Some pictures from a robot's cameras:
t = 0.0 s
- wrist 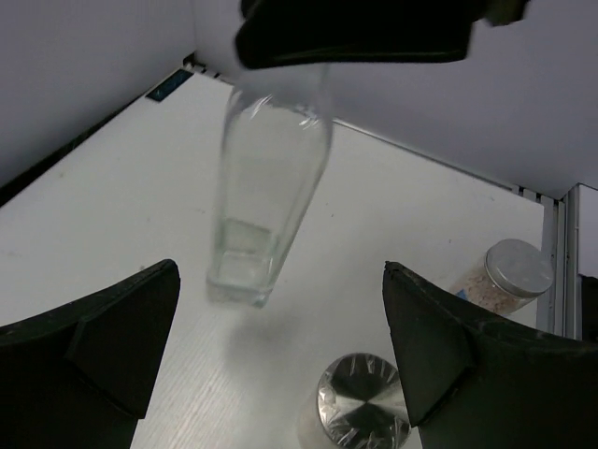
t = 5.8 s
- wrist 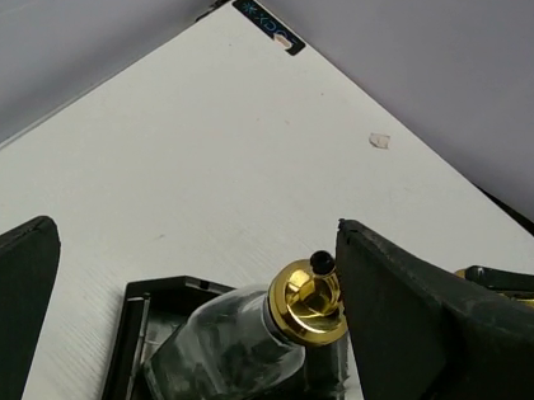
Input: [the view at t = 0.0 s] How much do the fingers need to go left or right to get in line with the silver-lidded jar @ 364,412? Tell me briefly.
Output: To be in line with the silver-lidded jar @ 364,412, the fingertips should slide 5.5cm right.
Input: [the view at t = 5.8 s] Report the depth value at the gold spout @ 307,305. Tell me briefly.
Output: The z-distance from the camera to the gold spout @ 307,305 is 19.6cm.
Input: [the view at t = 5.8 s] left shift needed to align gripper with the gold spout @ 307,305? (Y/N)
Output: N
